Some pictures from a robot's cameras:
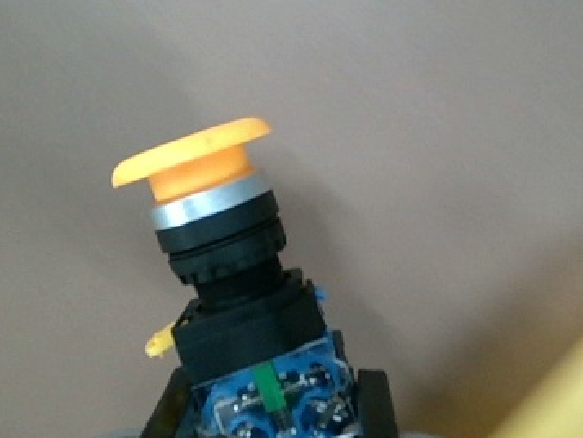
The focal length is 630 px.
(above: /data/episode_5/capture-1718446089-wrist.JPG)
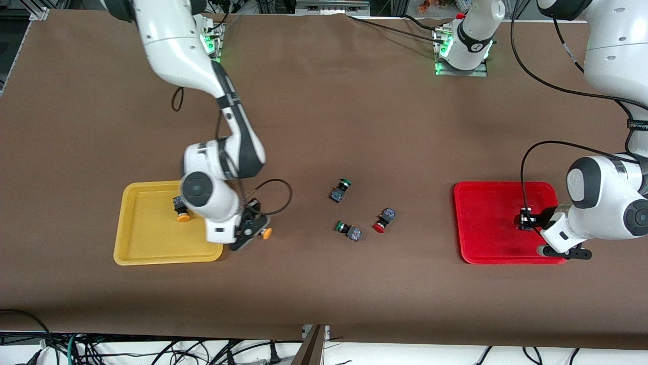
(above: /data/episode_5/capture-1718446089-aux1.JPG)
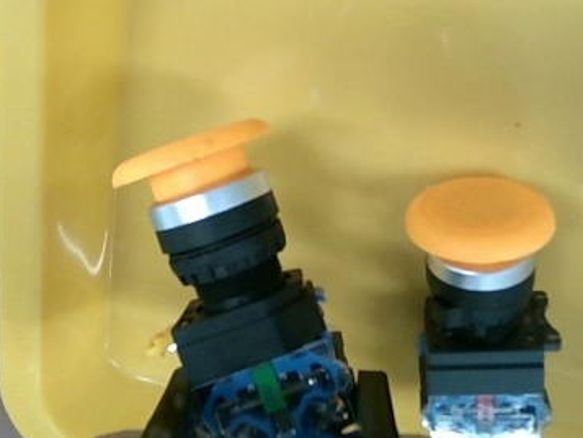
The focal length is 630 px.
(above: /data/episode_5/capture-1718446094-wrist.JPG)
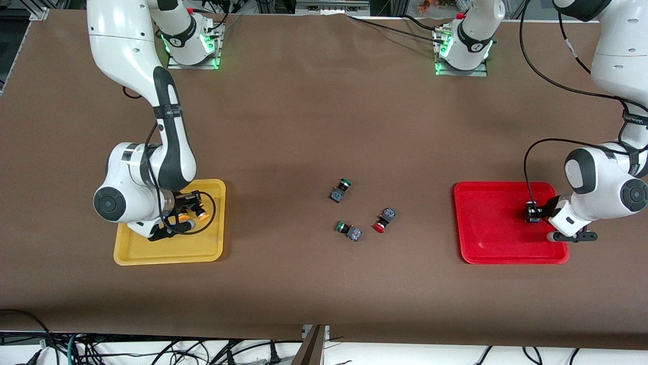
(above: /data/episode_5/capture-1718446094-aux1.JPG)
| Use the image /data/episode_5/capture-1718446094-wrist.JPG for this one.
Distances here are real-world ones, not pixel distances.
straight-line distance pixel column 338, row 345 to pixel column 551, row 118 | 0.087 m |
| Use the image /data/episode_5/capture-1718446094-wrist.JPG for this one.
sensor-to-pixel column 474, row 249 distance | 0.161 m |
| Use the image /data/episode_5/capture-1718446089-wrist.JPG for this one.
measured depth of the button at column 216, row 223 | 0.139 m |
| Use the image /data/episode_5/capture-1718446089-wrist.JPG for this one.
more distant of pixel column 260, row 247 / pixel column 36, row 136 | pixel column 36, row 136 |
